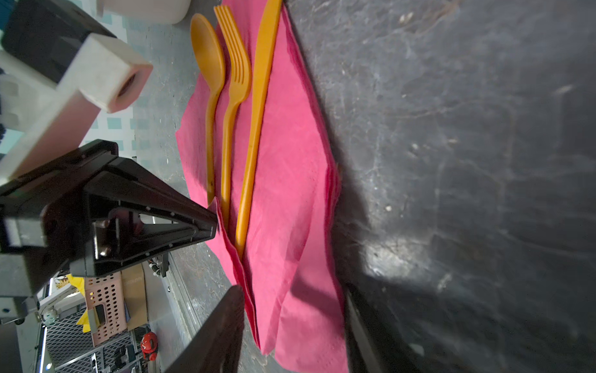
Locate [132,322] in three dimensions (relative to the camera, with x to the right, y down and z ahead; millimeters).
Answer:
(-553, 422, 726)

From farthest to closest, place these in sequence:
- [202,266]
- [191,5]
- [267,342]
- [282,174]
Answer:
[202,266] → [191,5] → [267,342] → [282,174]

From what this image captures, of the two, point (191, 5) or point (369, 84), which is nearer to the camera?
point (369, 84)

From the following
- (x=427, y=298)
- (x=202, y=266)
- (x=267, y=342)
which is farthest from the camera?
(x=202, y=266)

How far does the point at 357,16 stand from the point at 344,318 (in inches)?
4.34

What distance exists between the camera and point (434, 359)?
0.252 ft

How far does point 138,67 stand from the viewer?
0.111m

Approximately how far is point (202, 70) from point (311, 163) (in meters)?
0.125

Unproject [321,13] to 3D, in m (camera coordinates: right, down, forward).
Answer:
(0.010, -0.068, 0.089)

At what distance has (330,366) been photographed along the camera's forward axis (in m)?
0.098

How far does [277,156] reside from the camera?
0.385 ft

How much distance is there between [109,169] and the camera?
0.454 feet

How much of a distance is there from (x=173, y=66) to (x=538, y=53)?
29.5cm

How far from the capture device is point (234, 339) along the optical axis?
84 mm

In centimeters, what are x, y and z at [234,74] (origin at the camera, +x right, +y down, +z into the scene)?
(-4.2, -6.8, 13.7)

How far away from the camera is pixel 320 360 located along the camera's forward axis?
0.100m

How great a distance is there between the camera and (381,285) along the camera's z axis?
0.087 meters

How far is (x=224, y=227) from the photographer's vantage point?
0.534 feet

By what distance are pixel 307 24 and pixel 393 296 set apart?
0.366 feet

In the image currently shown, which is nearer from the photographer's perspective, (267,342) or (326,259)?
(326,259)

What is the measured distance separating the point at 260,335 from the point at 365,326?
0.096 meters

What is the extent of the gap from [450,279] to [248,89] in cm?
12.8

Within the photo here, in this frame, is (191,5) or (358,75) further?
(191,5)
